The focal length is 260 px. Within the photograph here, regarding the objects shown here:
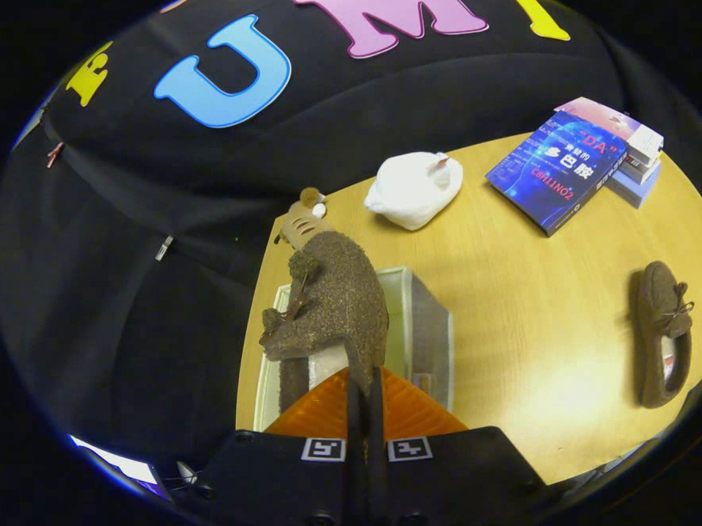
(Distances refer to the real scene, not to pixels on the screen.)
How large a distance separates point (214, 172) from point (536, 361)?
901 mm

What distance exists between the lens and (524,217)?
366mm

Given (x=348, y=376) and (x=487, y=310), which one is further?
(x=487, y=310)

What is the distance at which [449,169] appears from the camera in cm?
37.0

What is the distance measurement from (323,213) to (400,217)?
29.5 centimetres

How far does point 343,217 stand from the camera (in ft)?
2.086

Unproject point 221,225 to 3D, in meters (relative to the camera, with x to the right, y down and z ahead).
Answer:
(-0.479, -0.158, 0.871)

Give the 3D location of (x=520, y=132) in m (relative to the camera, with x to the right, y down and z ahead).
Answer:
(0.424, -0.389, 0.477)

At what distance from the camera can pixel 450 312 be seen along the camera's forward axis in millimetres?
372

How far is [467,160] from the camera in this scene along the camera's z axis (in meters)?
0.504

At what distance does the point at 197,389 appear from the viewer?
707mm

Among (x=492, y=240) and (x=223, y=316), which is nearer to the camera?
(x=492, y=240)

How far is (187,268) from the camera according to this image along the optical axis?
84.6cm

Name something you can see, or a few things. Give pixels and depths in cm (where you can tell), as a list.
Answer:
- blue book [556, 168]: 30.4 cm
- brown fuzzy shoe [335, 304]
- white plush toy [415, 188]: 39.8 cm
- clear storage box [426, 319]

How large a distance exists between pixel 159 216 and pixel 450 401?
3.394 feet

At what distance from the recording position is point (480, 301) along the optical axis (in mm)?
354

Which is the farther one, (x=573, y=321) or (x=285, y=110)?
(x=285, y=110)

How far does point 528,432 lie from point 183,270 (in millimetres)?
1088
